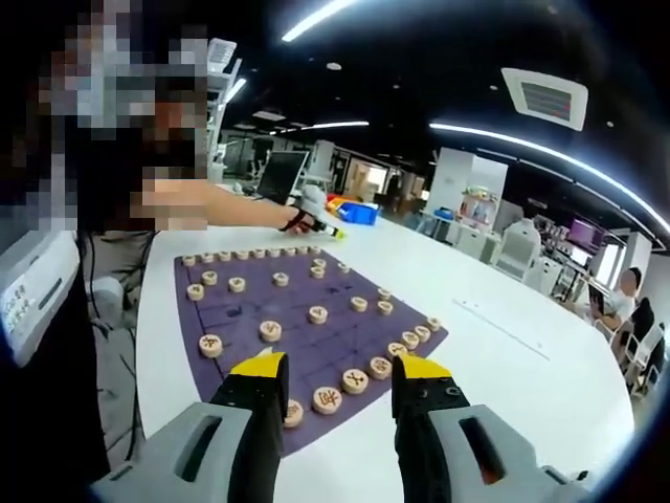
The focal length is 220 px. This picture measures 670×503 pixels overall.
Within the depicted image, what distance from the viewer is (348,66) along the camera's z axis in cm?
231.8

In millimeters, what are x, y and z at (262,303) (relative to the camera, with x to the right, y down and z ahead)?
(-115, 74, 309)

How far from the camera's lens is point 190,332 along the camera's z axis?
21.1 centimetres

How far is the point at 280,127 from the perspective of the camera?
510.4cm

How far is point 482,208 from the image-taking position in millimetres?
3211

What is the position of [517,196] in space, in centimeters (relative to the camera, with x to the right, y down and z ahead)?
(430.4, -138.4, 392.1)

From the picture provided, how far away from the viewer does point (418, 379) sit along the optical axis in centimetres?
8.2

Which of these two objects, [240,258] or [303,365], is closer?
[303,365]

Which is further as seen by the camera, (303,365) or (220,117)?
(220,117)

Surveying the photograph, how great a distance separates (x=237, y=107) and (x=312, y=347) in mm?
5985

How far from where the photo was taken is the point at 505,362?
267 mm

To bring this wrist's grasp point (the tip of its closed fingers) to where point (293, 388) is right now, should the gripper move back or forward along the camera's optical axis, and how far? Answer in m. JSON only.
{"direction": "forward", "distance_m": 0.062}

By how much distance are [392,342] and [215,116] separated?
7.777 feet

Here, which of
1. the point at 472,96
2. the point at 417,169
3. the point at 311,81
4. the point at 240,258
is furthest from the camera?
the point at 417,169

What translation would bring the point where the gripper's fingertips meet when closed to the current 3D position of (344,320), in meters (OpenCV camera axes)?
(-0.003, 0.044, 0.194)

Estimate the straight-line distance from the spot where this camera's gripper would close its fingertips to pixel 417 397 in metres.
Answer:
0.06

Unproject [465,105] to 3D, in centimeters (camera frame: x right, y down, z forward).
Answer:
(186.6, -220.4, 233.0)

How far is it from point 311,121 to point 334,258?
564.6 centimetres

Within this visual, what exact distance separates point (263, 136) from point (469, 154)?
5.26 m

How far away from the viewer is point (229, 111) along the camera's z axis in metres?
4.37

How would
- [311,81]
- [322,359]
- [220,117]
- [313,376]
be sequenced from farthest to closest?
[311,81] → [220,117] → [322,359] → [313,376]

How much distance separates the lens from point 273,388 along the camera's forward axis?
7.1 centimetres

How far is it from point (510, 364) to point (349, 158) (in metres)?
5.80

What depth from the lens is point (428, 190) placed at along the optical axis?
209.67 inches

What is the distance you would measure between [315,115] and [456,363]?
5669 millimetres

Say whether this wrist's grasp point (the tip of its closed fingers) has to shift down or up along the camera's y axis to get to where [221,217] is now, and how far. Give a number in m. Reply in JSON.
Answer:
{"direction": "up", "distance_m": 0.131}

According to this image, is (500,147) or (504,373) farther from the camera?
(500,147)
